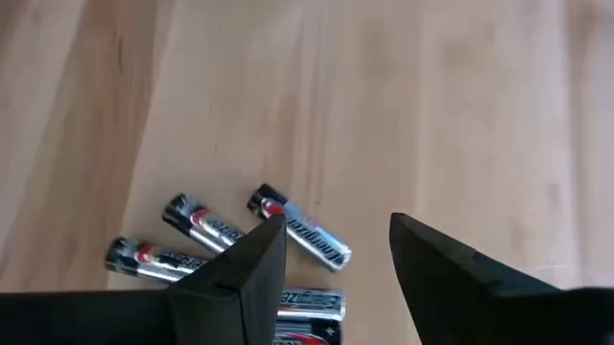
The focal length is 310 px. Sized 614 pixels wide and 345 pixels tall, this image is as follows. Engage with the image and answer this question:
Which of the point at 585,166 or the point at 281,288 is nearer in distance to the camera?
the point at 281,288

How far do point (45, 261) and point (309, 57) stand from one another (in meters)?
0.154

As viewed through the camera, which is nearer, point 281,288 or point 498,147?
point 281,288

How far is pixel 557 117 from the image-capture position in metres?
0.174

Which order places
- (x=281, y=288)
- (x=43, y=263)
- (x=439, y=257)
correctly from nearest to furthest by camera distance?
(x=439, y=257), (x=281, y=288), (x=43, y=263)

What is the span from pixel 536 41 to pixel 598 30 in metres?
0.043

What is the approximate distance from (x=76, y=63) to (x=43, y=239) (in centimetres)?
8.4

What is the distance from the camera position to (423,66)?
0.171m

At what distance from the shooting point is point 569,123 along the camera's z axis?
174 millimetres

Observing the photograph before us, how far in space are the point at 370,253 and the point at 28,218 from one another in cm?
15.4

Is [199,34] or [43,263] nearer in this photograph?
[43,263]

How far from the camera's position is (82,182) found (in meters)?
0.140

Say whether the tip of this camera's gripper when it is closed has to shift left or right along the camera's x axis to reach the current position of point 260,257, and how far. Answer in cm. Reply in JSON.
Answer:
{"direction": "left", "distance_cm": 2.3}

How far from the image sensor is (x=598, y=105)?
178mm

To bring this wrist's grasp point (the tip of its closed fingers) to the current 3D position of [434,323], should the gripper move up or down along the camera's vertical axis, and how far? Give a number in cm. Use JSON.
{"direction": "down", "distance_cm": 1.9}

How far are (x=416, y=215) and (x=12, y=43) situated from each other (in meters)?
0.214

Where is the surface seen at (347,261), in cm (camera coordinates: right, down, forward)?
(1.6, 3.9, 13.7)

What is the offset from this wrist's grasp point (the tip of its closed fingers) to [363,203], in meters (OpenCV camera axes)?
(0.014, -0.003, 0.043)

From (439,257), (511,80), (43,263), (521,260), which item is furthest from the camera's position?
(511,80)

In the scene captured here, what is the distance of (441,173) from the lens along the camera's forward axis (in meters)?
0.159

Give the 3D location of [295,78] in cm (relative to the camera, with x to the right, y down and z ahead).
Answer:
(-0.9, -4.9, 16.2)

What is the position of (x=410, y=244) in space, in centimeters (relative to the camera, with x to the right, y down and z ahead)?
(2.7, 2.0, 8.7)

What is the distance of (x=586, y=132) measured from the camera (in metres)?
0.174

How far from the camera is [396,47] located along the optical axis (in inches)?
6.77

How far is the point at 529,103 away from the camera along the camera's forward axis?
17.4 centimetres

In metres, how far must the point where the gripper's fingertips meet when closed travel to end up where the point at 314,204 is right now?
0.041

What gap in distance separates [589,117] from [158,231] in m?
0.238
